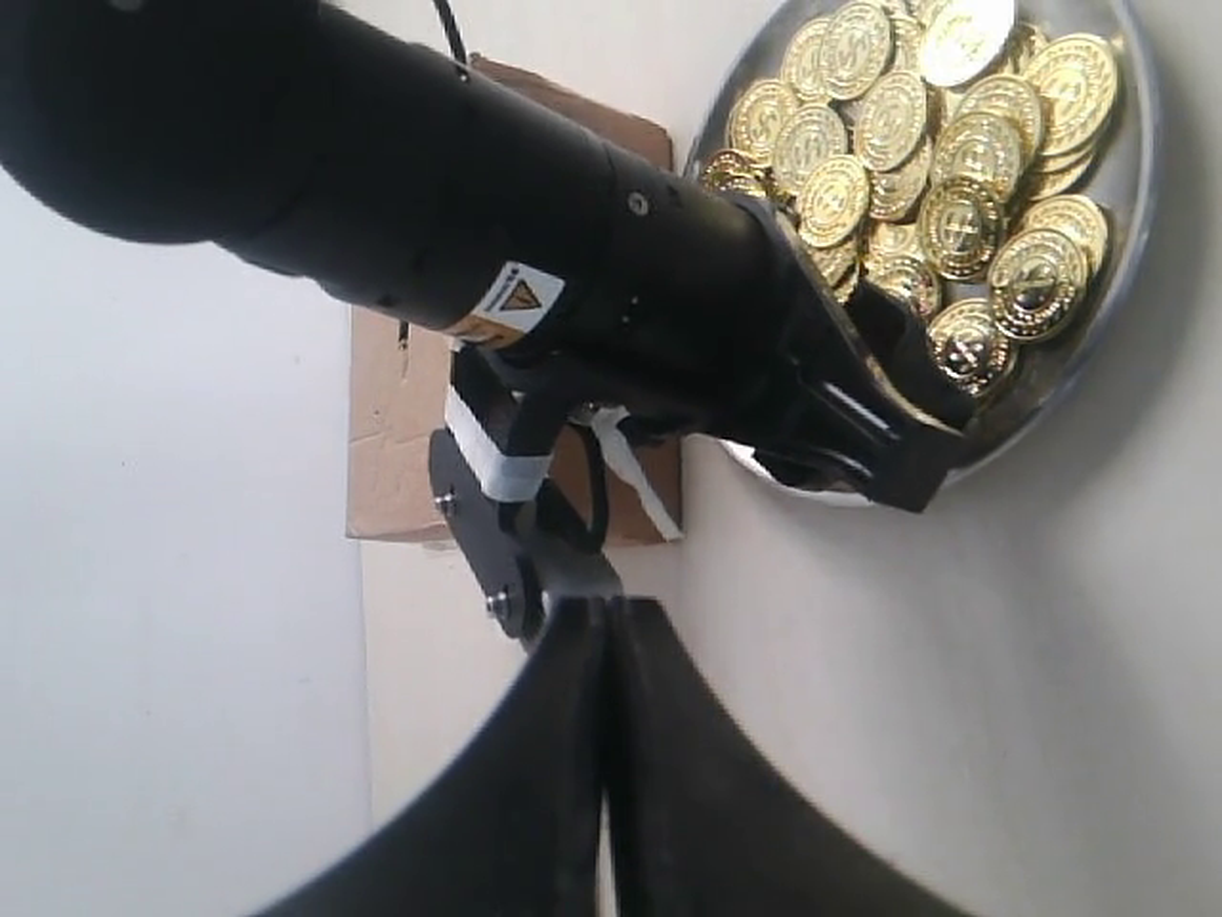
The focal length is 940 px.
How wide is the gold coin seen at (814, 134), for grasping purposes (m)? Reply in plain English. Around 0.032 m, I'd say.
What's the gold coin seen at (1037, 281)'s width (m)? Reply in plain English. Close to 0.029 m.
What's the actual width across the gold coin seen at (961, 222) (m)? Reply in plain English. Probably around 0.029 m.
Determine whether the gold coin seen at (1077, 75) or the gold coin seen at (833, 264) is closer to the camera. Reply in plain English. Should be the gold coin seen at (1077, 75).
